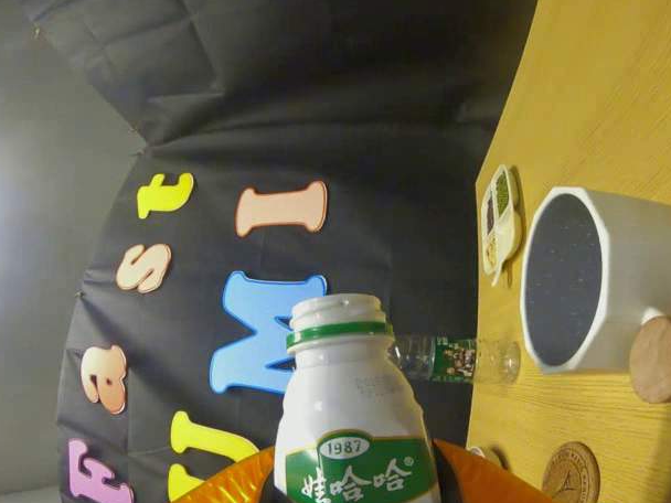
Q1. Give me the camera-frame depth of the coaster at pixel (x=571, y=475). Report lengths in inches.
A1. 6.8 inches.

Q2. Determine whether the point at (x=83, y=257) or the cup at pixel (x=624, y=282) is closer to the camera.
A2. The cup at pixel (x=624, y=282).

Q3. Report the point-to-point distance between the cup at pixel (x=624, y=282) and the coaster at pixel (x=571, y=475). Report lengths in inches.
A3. 9.1 inches.

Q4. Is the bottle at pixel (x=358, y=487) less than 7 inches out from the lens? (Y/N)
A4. Y.

